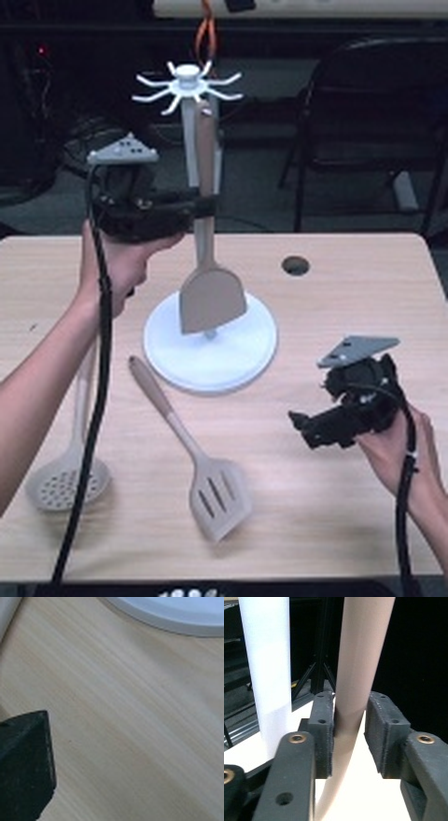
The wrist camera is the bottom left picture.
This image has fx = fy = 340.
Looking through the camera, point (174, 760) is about 20.1 centimetres away.
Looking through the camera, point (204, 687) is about 21.7 centimetres away.
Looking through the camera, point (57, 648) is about 24.3 centimetres away.
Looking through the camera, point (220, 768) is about 19.5 centimetres away.
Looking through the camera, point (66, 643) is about 24.3 centimetres away.
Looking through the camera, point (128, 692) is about 22.2 centimetres away.
